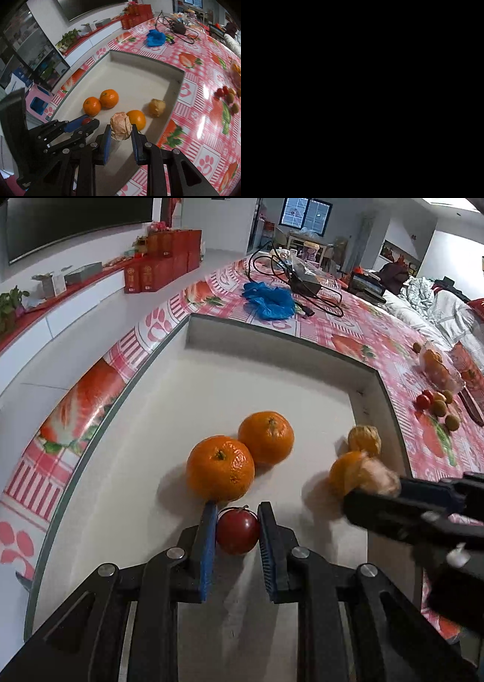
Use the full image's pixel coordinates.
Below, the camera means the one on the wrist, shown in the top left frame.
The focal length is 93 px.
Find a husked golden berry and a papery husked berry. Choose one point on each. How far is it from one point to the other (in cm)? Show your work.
Husked golden berry: at (156, 107), depth ~ 14.2 cm
Papery husked berry: at (120, 128), depth ~ 11.0 cm
Offset across the image ~ 6.2 cm
Depth offset = 14.2 - 11.0 = 3.2 cm
Distance = sqrt(offset across the image**2 + depth offset**2) = sqrt(6.2**2 + 3.2**2) = 7.0 cm
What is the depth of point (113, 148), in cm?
14.9
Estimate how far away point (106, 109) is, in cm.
18.7
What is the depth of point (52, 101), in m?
0.205
